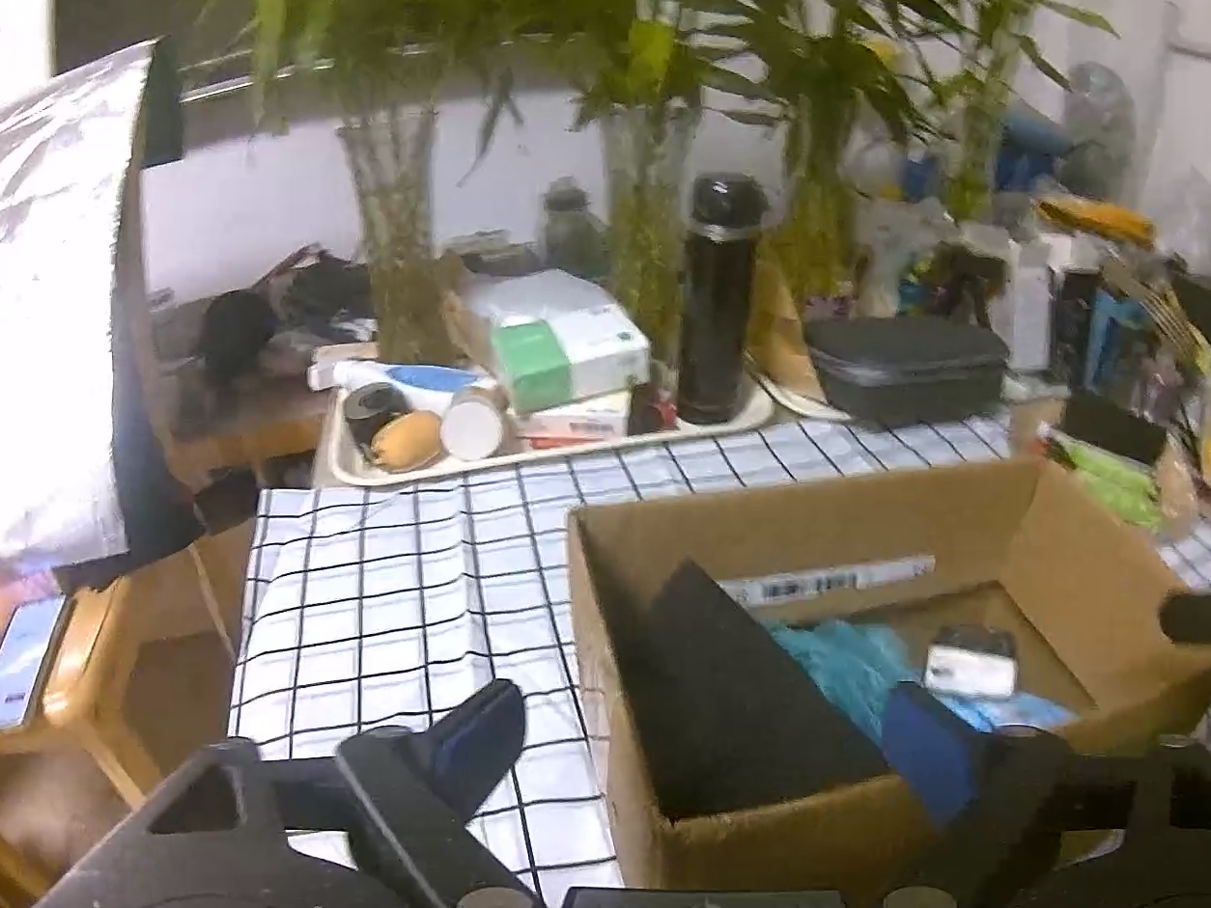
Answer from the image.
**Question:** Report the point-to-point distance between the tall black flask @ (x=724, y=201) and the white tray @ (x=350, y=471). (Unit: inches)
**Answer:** ~16.1 in

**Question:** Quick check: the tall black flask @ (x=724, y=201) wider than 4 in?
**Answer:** No

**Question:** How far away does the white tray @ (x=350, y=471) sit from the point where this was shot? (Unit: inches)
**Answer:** ~23.3 in

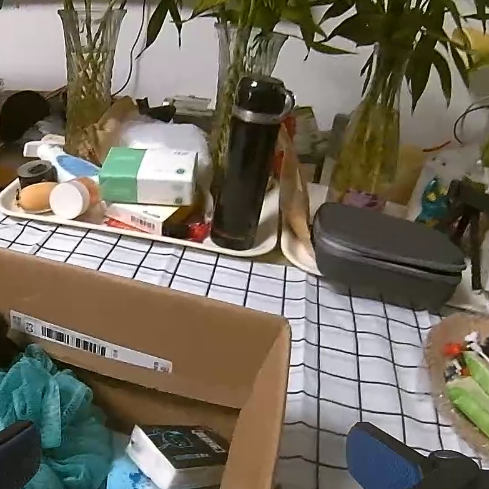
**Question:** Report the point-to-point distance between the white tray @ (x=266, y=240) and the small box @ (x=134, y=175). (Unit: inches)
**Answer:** ~8.3 in

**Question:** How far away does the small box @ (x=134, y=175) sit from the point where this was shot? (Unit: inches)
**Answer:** ~24.7 in

